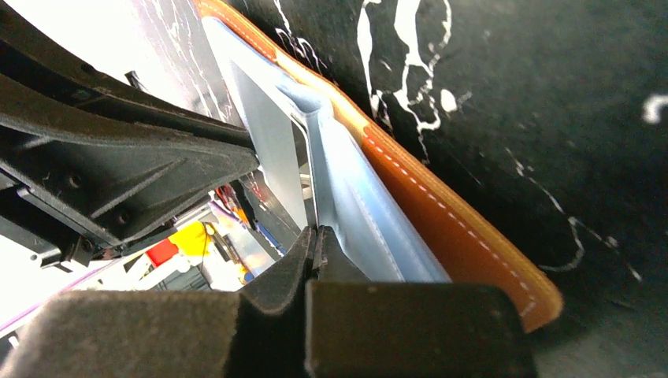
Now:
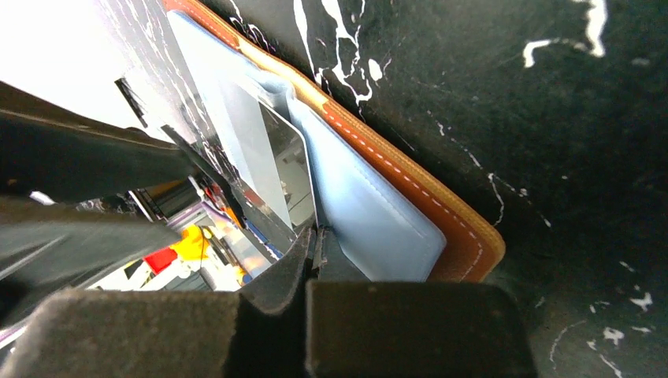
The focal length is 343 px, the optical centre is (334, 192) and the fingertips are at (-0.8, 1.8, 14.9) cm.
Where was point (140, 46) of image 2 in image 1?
[161, 43]
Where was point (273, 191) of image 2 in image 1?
[292, 198]
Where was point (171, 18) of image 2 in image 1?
[205, 23]
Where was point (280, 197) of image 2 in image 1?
[299, 203]
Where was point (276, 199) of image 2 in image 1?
[295, 205]
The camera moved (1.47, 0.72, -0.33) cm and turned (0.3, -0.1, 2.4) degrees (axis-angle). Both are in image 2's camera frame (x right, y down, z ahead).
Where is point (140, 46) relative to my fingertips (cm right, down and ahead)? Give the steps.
Same point in image 1: (161, 43)
Lens distortion: small
With the camera's turn undone = (161, 43) rotated by (-0.3, 0.1, -2.4) degrees = (156, 53)
Parallax in x = 156 - 140 = 16 px
Pixels from centre = 156 - 334 = -178 px
Depth = (focal length * move right - pixels from centre * move ahead) / parallax = (343 * 1.47 - (-178) * (-0.33)) / 16 = (504.21 - 58.74) / 16 = 445.47 / 16 = 27.8 cm
Right of the camera ≈ -16.0 cm
Down from the camera ≈ -12.0 cm
Offset = (right, down, depth) - fingertips = (-16.0, -12.0, 27.8) - (-0.8, 1.8, 14.9) = (-15.2, -13.8, 12.9) cm
Between the fingers? no
